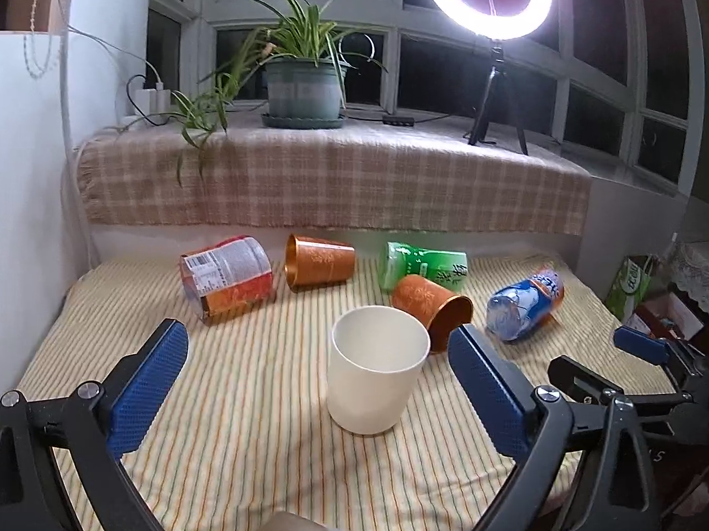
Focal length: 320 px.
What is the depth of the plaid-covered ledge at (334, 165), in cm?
46.5
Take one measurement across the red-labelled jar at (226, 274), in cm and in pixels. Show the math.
Actual span ≈ 8.4 cm
Edge pixels: (215, 244), (239, 311)
Span in pixels = √((239 - 215)² + (311 - 244)²) = 71 px
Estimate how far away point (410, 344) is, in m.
0.240
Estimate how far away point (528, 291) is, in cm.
32.2
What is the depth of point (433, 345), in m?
0.326
